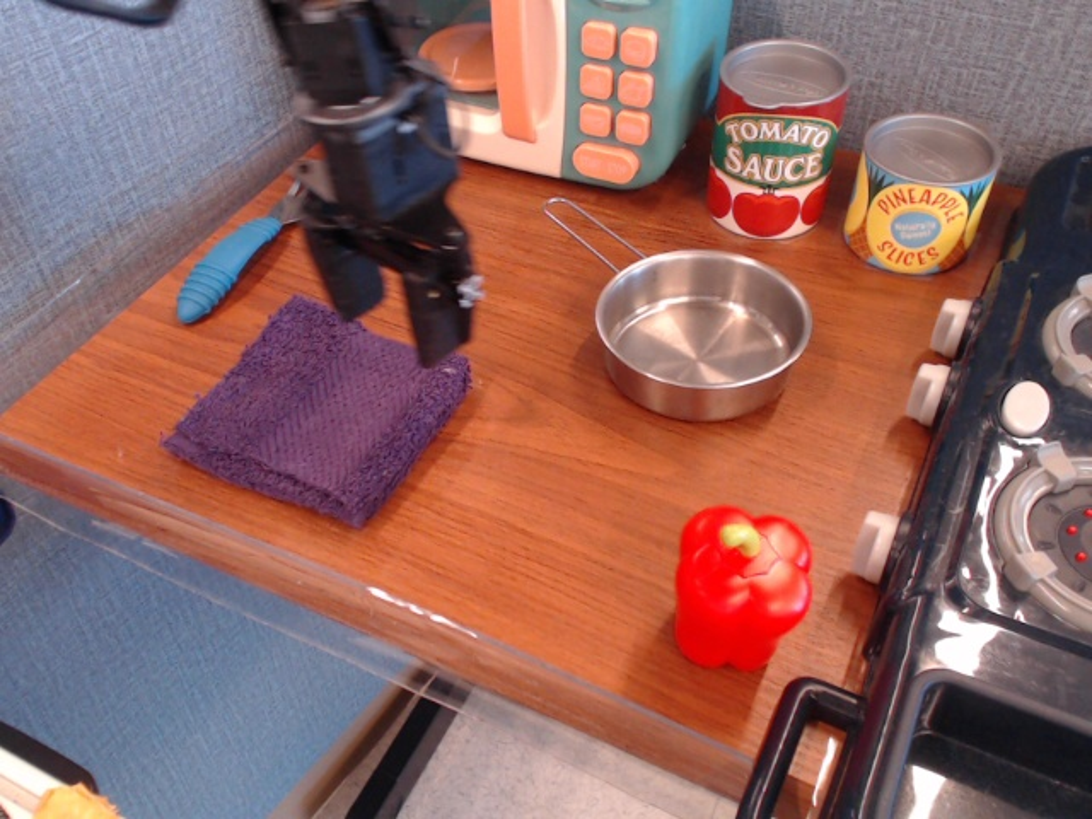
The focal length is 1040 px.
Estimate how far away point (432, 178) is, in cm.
41.1
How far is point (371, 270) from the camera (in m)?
0.464
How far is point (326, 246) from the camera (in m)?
0.439
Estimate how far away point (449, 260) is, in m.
0.399
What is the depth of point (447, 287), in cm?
40.2
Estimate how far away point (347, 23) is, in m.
0.353
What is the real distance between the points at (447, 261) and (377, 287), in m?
0.083
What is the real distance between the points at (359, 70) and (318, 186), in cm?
6.9
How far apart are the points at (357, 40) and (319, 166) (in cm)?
8.7
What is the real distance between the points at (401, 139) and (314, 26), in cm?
5.3
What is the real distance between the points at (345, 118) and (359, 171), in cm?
2.4
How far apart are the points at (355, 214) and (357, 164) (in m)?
0.024
